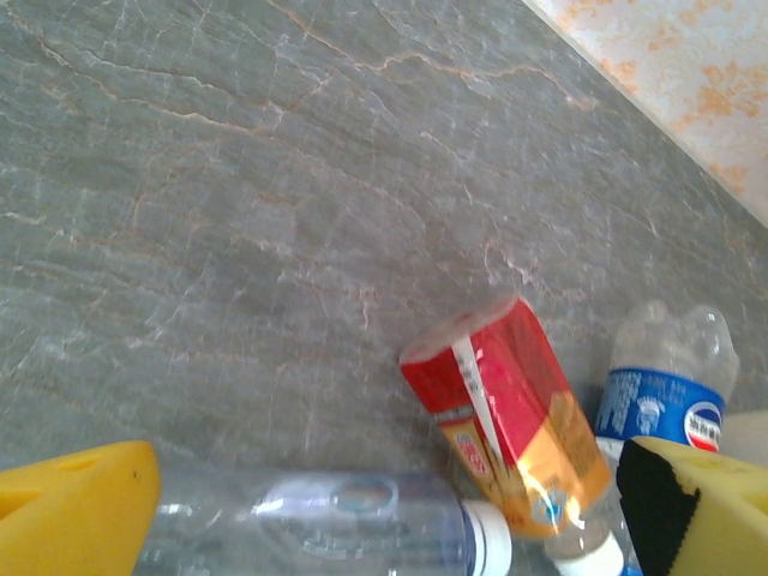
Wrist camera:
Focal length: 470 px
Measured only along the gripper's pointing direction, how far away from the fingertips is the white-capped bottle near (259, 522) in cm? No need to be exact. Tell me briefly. Estimated 6 cm.
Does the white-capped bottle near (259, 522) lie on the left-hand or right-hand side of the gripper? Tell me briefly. Left, I think.
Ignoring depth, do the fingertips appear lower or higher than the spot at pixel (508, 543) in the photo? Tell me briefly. In the photo, the fingertips appear higher than the spot at pixel (508, 543).
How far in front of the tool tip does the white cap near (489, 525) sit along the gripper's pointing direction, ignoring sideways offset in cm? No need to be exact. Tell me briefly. About 6 cm.
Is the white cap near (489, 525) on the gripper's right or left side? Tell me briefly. Right, judging by the image.
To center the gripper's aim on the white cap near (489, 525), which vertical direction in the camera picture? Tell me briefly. Down, toward the white cap near (489, 525).
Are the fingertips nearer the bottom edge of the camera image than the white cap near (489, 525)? No.
